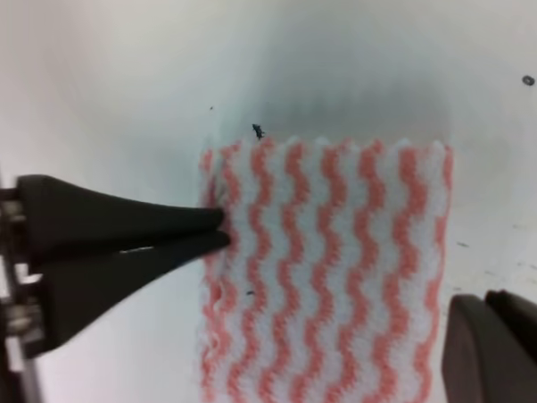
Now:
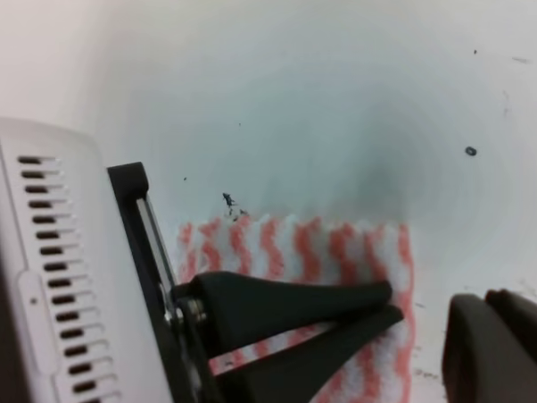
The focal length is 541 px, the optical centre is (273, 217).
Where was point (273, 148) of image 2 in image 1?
[300, 64]
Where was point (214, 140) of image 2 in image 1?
[235, 56]
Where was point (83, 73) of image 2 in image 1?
out of view
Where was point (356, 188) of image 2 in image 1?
[391, 106]
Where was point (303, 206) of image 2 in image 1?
[332, 128]
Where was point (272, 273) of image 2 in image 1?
[297, 199]
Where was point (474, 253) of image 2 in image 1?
[519, 175]
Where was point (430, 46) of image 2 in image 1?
out of view
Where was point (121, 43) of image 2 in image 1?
out of view
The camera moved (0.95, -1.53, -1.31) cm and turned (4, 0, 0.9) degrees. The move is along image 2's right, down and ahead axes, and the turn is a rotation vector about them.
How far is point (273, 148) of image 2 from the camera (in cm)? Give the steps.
Same point in image 1: (300, 64)
Lens distortion: small
Without the rotation = (300, 64) rotated by (-4, 0, -0.9) degrees = (297, 104)
Parallax in y = 104 − 148 = -44 px
Pixels from centre = 104 − 217 = -113 px
Depth = (focal length × move down − pixels from centre × move ahead) ÷ parallax = (541 × (-1.53) − (-113) × (-1.31)) ÷ (-44) = (-827.73 − 148.03) ÷ (-44) = -975.76 ÷ (-44) = 22.2 cm
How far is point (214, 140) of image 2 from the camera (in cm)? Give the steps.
Same point in image 1: (235, 56)
Lens distortion: small
Without the rotation = (235, 56) rotated by (-4, 0, -0.9) degrees = (233, 97)
Parallax in y = 97 − 140 = -43 px
Pixels from centre = 97 − 217 = -120 px
Depth = (focal length × move down − pixels from centre × move ahead) ÷ parallax = (541 × (-1.53) − (-120) × (-1.31)) ÷ (-43) = (-827.73 − 157.2) ÷ (-43) = -984.93 ÷ (-43) = 22.9 cm
